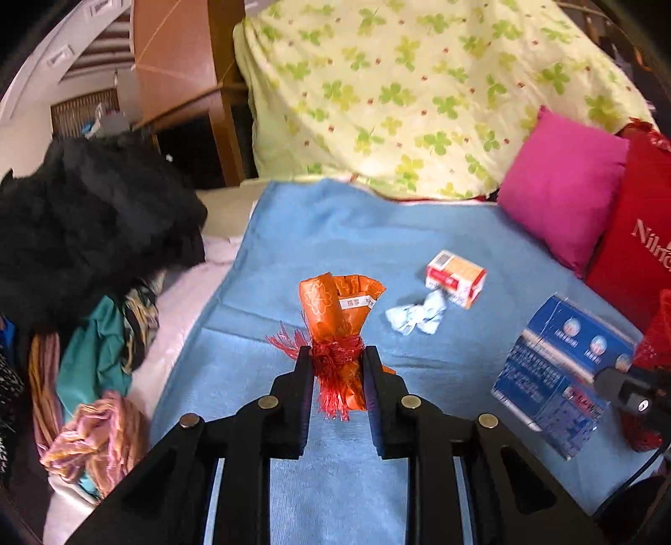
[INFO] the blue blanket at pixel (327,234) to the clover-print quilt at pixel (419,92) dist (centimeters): 68.7
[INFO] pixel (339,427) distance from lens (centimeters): 24.9
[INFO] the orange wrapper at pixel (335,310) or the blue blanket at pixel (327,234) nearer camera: orange wrapper
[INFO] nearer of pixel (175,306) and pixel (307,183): pixel (175,306)
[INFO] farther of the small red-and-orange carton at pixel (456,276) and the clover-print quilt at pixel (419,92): clover-print quilt
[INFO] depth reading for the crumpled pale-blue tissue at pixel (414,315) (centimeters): 33.7
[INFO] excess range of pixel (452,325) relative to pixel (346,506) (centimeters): 15.3
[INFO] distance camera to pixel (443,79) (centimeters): 64.5
